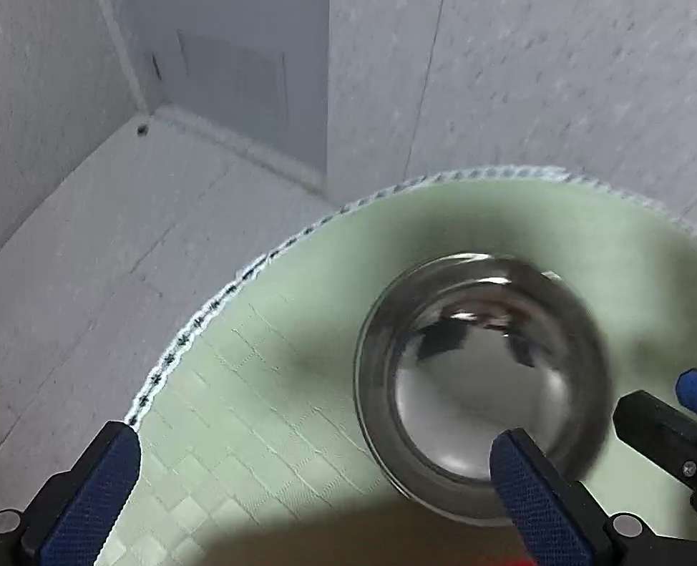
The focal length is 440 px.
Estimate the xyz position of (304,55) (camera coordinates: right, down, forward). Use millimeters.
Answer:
(-93, -531, 949)

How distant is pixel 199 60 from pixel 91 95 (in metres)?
0.477

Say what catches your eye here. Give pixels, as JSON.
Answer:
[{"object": "round green mat", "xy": [283, 377]}, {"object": "steel bowl", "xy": [482, 391]}]

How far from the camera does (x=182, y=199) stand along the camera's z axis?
145.4cm

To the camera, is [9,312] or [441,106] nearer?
[441,106]

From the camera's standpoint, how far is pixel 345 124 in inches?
36.79

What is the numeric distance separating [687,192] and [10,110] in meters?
1.718

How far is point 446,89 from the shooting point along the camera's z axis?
716 millimetres

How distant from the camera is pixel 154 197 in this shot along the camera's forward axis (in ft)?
4.760

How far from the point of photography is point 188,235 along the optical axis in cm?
141.7

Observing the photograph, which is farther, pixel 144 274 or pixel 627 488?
pixel 144 274

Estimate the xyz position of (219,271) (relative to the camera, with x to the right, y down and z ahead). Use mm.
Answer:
(-401, -37, 1361)

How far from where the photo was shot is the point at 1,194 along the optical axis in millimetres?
1180

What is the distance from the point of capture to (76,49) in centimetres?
112.5

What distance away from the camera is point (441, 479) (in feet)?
0.763

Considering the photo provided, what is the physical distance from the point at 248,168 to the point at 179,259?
406 millimetres

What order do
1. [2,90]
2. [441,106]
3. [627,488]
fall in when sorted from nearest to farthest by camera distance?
1. [627,488]
2. [441,106]
3. [2,90]

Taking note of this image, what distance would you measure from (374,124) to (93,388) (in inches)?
41.26
